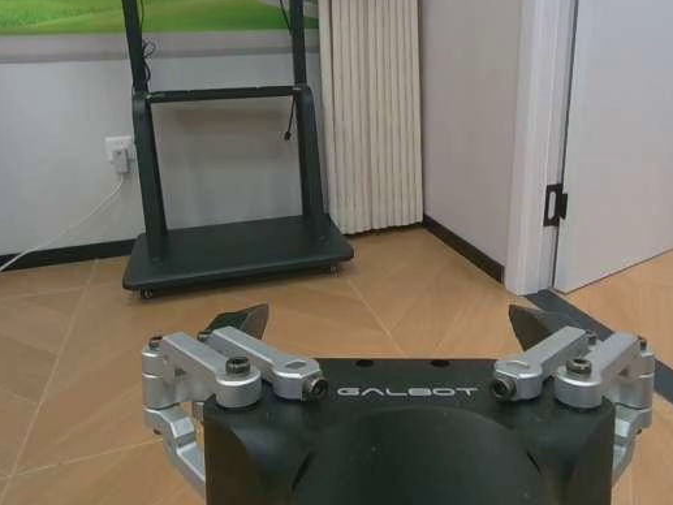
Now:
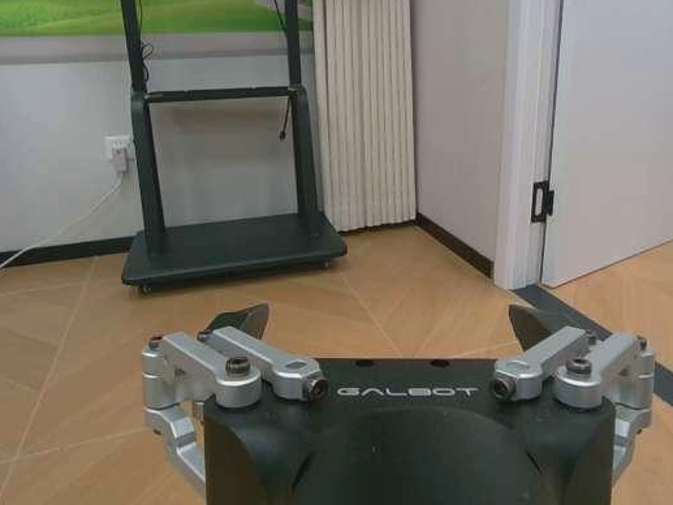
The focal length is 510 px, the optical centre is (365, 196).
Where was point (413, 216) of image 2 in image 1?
[420, 218]
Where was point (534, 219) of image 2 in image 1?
[547, 222]
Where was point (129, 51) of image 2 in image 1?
[130, 50]
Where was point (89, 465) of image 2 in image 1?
[88, 482]
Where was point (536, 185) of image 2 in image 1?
[549, 188]
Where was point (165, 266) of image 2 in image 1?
[168, 270]
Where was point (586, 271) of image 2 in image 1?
[599, 276]
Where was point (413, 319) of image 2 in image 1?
[422, 326]
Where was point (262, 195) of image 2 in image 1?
[266, 197]
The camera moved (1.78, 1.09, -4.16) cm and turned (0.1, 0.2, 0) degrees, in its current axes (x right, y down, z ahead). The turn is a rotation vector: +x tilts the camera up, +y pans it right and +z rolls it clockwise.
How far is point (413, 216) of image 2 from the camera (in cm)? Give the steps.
Same point in image 1: (420, 218)
Lens distortion: small
Without the rotation = (420, 218) rotated by (-0.1, -0.2, 0) degrees = (418, 219)
Parallax in x = 418 - 413 = 5 px, too small to triangulate
Estimated depth ≈ 208.3 cm
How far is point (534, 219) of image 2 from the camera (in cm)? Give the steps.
Same point in image 1: (547, 222)
Lens distortion: small
Without the rotation = (547, 222) rotated by (-0.1, -0.2, 0) degrees = (545, 223)
Parallax in x = 545 - 534 = 11 px
Pixels from centre = 545 - 365 = 180 px
Depth = (focal length × move right - pixels from centre × move ahead) / parallax = (510 × 1.78 - 180 × (-4.16)) / 11 = (907.8 - (-748.8)) / 11 = 1656.6 / 11 = 150.6 cm
